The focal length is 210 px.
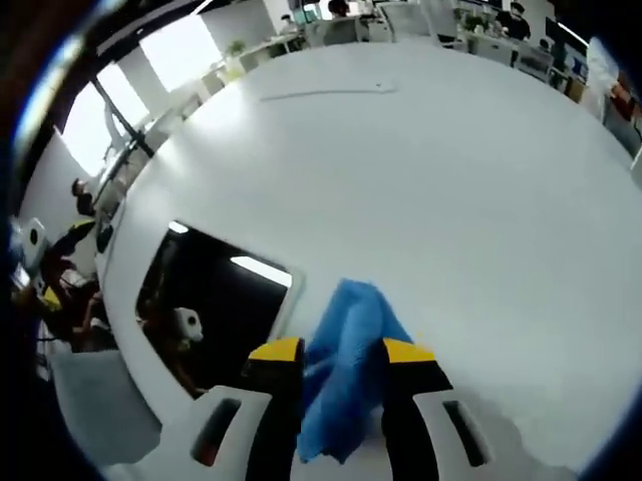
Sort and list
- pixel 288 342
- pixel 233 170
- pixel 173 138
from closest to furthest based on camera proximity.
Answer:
pixel 288 342
pixel 233 170
pixel 173 138

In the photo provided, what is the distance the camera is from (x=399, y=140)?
0.215 m

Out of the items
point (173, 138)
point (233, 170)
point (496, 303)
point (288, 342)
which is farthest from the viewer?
point (173, 138)

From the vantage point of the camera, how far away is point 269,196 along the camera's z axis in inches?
8.56

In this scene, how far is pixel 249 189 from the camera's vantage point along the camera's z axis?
0.232 m

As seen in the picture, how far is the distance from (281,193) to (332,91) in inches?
10.20

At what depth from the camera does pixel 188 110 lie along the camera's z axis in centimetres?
310.1

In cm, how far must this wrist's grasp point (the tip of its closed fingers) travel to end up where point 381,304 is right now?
2.7

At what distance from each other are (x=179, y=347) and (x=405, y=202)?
0.863 feet

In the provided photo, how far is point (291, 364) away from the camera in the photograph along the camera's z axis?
0.253 feet

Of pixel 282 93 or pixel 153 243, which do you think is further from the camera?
pixel 282 93

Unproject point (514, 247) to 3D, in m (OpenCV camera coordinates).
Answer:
(0.158, 0.002, 0.133)

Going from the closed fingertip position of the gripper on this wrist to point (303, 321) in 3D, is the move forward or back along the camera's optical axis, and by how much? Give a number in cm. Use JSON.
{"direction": "forward", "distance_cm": 2.2}

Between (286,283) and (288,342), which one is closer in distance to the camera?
(288,342)

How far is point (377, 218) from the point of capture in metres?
0.175

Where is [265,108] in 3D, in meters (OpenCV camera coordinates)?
(-0.135, -0.277, 0.349)

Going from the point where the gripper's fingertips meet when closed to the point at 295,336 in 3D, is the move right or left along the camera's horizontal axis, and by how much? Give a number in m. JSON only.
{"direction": "left", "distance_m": 0.039}

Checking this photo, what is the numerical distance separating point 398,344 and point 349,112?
0.976ft

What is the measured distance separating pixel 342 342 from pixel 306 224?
0.108 meters

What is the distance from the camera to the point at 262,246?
0.621 feet

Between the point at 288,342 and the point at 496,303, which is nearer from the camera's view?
the point at 288,342

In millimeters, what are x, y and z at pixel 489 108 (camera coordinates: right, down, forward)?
(262, -228, 224)

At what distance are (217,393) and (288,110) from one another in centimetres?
39.2

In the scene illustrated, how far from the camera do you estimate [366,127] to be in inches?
9.38

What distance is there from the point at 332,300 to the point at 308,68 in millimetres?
628

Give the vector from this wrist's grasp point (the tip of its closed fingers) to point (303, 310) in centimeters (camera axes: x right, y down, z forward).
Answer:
(-3.3, -0.6, 2.6)

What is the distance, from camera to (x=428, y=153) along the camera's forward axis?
19.7 centimetres
